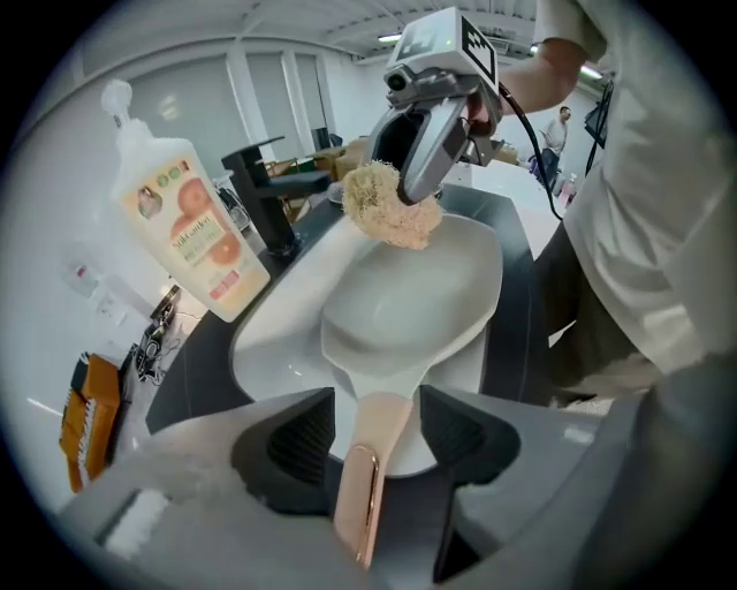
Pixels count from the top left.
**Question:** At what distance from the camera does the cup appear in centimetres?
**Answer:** can't see any cup

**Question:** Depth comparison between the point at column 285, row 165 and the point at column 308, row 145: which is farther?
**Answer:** the point at column 308, row 145

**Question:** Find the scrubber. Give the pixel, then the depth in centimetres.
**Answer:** column 386, row 207, 12.0 cm

